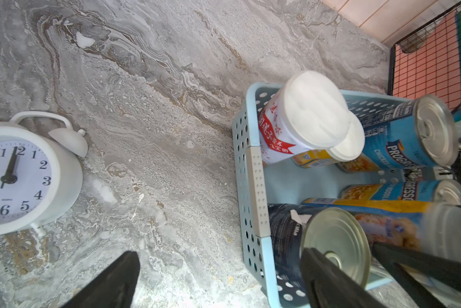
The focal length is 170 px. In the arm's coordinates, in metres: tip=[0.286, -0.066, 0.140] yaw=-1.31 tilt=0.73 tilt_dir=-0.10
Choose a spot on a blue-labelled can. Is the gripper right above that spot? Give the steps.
Blue-labelled can: at (409, 133)
Where the gripper would land: (190, 221)
Error right in the image ≈ 0.235 m
Error up in the image ≈ 0.094 m
Image right, in the arm's axes = (cos(yaw), sin(yaw)) = (cos(-1.31), sin(-1.31)) = (0.258, -0.966)
Image up, in the arm's axes = (-sin(yaw), cos(yaw)) = (0.966, 0.258)
Move = error right × image right + error up × image up = 0.235 × (0.258, -0.966) + 0.094 × (0.966, 0.258) = (0.151, -0.203) m
New position = tip + move = (0.286, -0.066) + (0.151, -0.203) = (0.437, -0.269) m
Length of the move = √(0.151² + (-0.203)²) = 0.253 m
Lined up (within 0.02 m)? 0.253 ≥ 0.02, so no
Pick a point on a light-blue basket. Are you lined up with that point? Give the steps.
Light-blue basket: at (286, 183)
Where the gripper would land: (190, 221)
Error right in the image ≈ 0.143 m
Error up in the image ≈ 0.045 m
Image right, in the arm's axes = (cos(yaw), sin(yaw)) = (cos(-1.31), sin(-1.31)) = (0.258, -0.966)
Image up, in the arm's axes = (-sin(yaw), cos(yaw)) = (0.966, 0.258)
Move = error right × image right + error up × image up = 0.143 × (0.258, -0.966) + 0.045 × (0.966, 0.258) = (0.080, -0.127) m
New position = tip + move = (0.286, -0.066) + (0.080, -0.127) = (0.366, -0.193) m
Length of the move = √(0.080² + (-0.127)²) = 0.150 m
Lined up (within 0.02 m)? 0.150 ≥ 0.02, so no
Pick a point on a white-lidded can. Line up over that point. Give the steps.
White-lidded can: at (305, 117)
Where the gripper would land: (190, 221)
Error right in the image ≈ 0.073 m
Error up in the image ≈ 0.086 m
Image right, in the arm's axes = (cos(yaw), sin(yaw)) = (cos(-1.31), sin(-1.31)) = (0.258, -0.966)
Image up, in the arm's axes = (-sin(yaw), cos(yaw)) = (0.966, 0.258)
Move = error right × image right + error up × image up = 0.073 × (0.258, -0.966) + 0.086 × (0.966, 0.258) = (0.102, -0.048) m
New position = tip + move = (0.286, -0.066) + (0.102, -0.048) = (0.388, -0.114) m
Length of the move = √(0.102² + (-0.048)²) = 0.113 m
Already lined up (within 0.02 m)? 0.113 ≥ 0.02, so no
